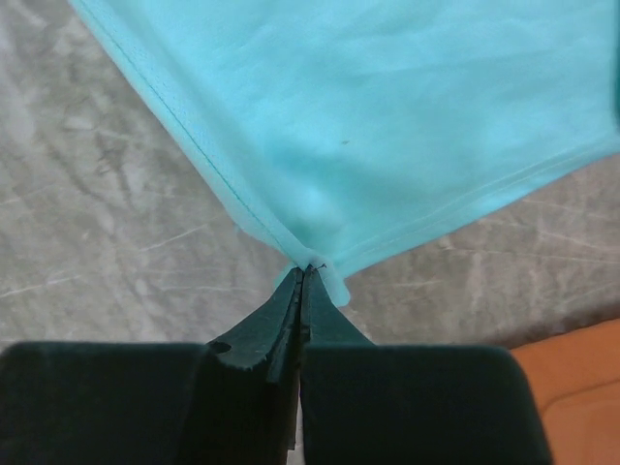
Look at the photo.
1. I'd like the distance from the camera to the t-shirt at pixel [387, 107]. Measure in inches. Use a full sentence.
The t-shirt at pixel [387, 107] has a depth from the camera of 6.7 inches.
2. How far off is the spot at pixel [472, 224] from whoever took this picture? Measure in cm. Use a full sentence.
The range from the camera to the spot at pixel [472, 224] is 20.6 centimetres.
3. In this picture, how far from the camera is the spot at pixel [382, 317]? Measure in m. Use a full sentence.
Seen from the camera, the spot at pixel [382, 317] lies at a depth of 0.223 metres.
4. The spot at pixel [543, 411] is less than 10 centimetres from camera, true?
No.
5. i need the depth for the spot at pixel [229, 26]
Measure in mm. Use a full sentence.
The spot at pixel [229, 26] lies at roughly 149 millimetres from the camera.
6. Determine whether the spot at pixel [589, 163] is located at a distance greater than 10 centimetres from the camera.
Yes.
